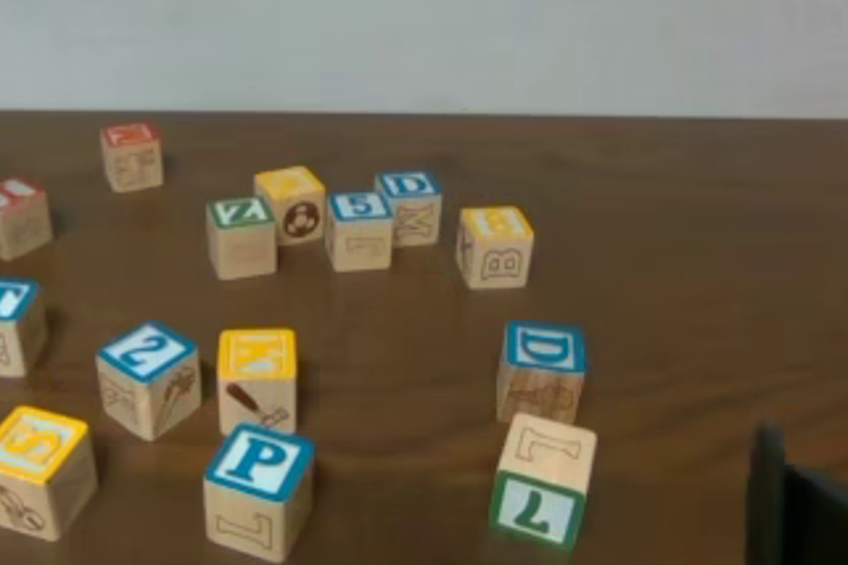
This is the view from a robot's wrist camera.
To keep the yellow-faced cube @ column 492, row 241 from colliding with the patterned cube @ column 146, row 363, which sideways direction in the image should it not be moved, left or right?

left

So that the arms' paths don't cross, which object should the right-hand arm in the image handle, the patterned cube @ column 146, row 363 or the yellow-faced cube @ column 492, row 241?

the yellow-faced cube

